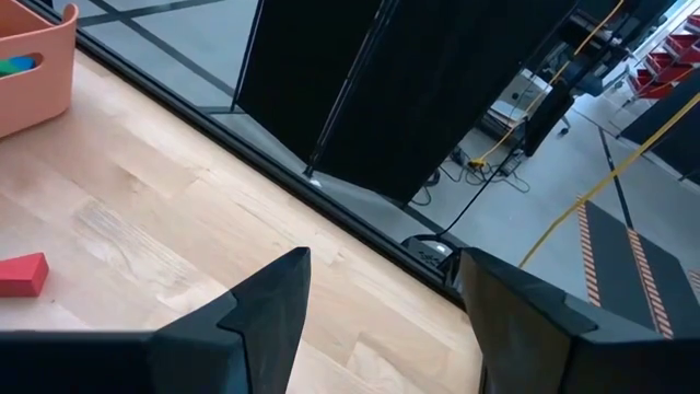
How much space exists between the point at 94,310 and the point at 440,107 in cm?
136.0

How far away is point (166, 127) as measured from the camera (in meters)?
0.47

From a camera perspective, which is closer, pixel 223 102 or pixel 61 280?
pixel 61 280

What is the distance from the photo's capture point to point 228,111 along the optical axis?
1.80 meters

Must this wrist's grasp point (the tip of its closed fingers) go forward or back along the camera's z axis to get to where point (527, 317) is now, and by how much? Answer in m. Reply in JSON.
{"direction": "back", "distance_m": 0.039}

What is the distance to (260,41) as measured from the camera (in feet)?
5.11

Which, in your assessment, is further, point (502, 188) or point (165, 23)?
point (502, 188)

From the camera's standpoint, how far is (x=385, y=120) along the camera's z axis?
1.51m

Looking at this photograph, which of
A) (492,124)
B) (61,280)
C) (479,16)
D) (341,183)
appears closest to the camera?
(61,280)

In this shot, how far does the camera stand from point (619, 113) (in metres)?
5.07

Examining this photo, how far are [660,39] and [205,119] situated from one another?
256.97 inches

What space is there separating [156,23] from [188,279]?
2237mm

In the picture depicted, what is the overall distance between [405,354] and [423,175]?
4.518 feet

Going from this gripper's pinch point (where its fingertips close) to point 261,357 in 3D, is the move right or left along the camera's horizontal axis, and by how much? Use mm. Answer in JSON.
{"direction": "left", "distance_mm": 28}

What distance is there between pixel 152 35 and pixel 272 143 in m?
0.97

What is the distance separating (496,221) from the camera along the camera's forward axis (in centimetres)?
220.1

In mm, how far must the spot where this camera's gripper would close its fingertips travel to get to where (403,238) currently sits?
1645

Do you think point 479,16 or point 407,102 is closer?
point 479,16

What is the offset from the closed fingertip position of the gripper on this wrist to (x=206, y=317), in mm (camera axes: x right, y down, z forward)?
(-37, 3, -47)

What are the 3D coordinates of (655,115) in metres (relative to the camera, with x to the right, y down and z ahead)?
(4.087, -1.124, 4.704)

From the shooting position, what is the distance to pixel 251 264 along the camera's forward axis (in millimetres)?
392

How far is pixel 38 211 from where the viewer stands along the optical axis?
33.5 cm

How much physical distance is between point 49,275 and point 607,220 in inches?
138.89

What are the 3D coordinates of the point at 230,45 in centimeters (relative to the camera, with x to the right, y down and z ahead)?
(-76.6, -96.1, 219.7)

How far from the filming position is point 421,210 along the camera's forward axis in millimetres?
1956

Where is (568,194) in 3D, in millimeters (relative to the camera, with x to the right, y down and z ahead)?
(1796, -39, 2915)

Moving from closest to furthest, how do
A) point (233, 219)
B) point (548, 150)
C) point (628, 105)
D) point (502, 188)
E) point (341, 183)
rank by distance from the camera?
point (233, 219), point (341, 183), point (502, 188), point (548, 150), point (628, 105)
